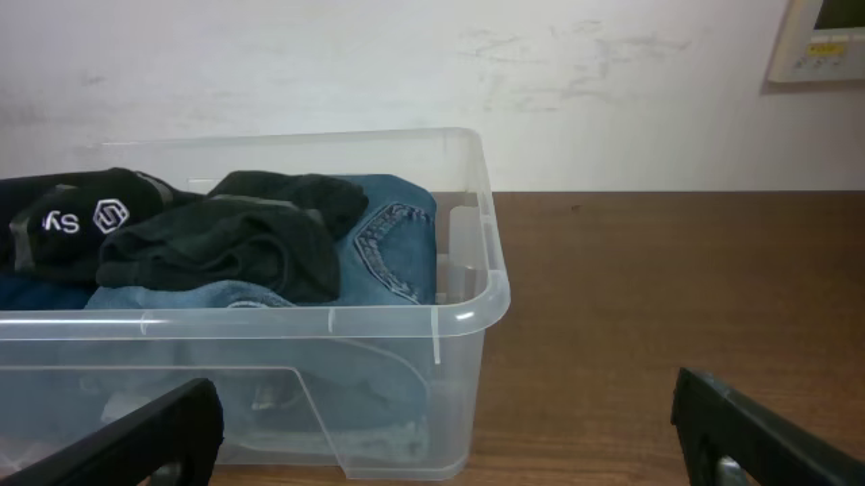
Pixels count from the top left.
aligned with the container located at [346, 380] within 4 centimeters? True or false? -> False.
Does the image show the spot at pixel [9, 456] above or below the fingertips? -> Below.
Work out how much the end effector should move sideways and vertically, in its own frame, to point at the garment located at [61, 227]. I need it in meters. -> 0.225 meters to the left, 0.031 meters down.
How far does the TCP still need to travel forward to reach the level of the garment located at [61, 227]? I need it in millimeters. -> 171 millimeters.
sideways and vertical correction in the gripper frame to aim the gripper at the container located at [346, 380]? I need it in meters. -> 0.040 meters to the left, 0.079 meters down.
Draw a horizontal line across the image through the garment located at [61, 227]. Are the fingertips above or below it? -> Below.
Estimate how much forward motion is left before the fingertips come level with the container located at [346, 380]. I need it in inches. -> 3.7 inches.
